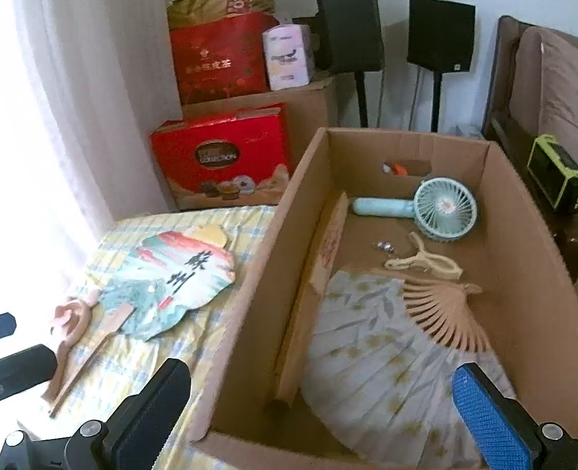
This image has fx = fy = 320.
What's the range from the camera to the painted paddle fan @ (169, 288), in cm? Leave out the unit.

36.8

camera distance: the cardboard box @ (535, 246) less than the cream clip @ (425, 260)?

Yes.

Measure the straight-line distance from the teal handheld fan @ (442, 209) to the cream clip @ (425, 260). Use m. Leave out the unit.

0.076

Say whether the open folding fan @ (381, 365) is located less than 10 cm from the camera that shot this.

No.

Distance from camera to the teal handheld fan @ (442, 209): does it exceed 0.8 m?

No.

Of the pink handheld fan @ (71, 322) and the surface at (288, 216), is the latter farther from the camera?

No.

